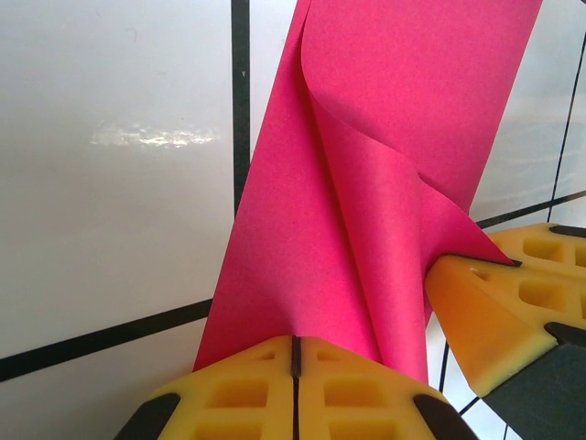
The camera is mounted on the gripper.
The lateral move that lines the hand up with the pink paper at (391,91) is 1.0 inches to the right.
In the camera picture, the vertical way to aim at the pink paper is up.
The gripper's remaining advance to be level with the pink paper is 1.4 inches.
